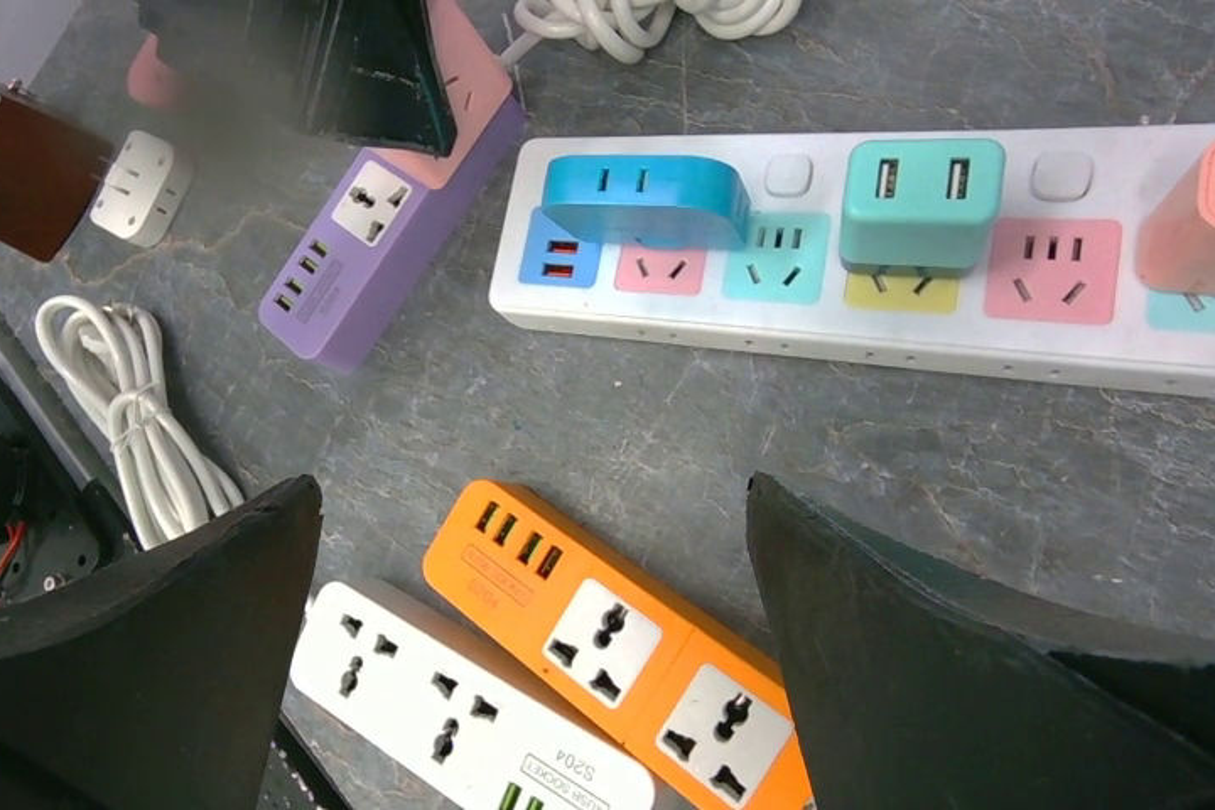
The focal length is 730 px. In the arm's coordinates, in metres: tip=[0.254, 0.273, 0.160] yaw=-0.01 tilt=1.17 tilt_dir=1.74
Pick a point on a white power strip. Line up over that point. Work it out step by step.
White power strip: pixel (424, 687)
Spot straight below the gripper: (686, 539)
Offset right in the picture ≈ -0.099 m
Offset up in the picture ≈ -0.056 m
Picture right, in the arm's axes = (cos(yaw), sin(yaw)) = (cos(-0.01), sin(-0.01)) = (1.000, -0.010)
Picture up, in the arm's axes = (-sin(yaw), cos(yaw)) = (0.010, 1.000)
Move = offset right × picture right + offset up × picture up = -0.099 × (1.000, -0.010) + (-0.056) × (0.010, 1.000) = (-0.100, -0.055) m
New position = tip + move = (0.254, 0.273) + (-0.100, -0.055) = (0.154, 0.218) m
Length of the move = √((-0.100)² + (-0.055)²) = 0.114 m
Lined up to begin with (within 0.02 m)? 0.114 ≥ 0.02, so no
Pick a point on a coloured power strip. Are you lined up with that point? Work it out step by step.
Coloured power strip: pixel (664, 675)
Spot straight below the gripper: (686, 539)
Offset right in the picture ≈ -0.004 m
Offset up in the picture ≈ -0.047 m
Picture right, in the arm's axes = (cos(yaw), sin(yaw)) = (cos(-0.01), sin(-0.01)) = (1.000, -0.010)
Picture up, in the arm's axes = (-sin(yaw), cos(yaw)) = (0.010, 1.000)
Move = offset right × picture right + offset up × picture up = -0.004 × (1.000, -0.010) + (-0.047) × (0.010, 1.000) = (-0.004, -0.047) m
New position = tip + move = (0.254, 0.273) + (-0.004, -0.047) = (0.250, 0.226) m
Length of the move = √((-0.004)² + (-0.047)²) = 0.047 m
Lined up (within 0.02 m)? 0.047 ≥ 0.02, so no
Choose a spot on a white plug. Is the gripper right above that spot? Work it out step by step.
White plug: pixel (151, 172)
Spot straight below the gripper: (686, 539)
Offset right in the picture ≈ -0.305 m
Offset up in the picture ≈ 0.223 m
Picture right, in the arm's axes = (cos(yaw), sin(yaw)) = (cos(-0.01), sin(-0.01)) = (1.000, -0.010)
Picture up, in the arm's axes = (-sin(yaw), cos(yaw)) = (0.010, 1.000)
Move = offset right × picture right + offset up × picture up = -0.305 × (1.000, -0.010) + 0.223 × (0.010, 1.000) = (-0.303, 0.226) m
New position = tip + move = (0.254, 0.273) + (-0.303, 0.226) = (-0.049, 0.499) m
Length of the move = √((-0.303)² + 0.226²) = 0.378 m
Lined up (within 0.02 m)? 0.378 ≥ 0.02, so no
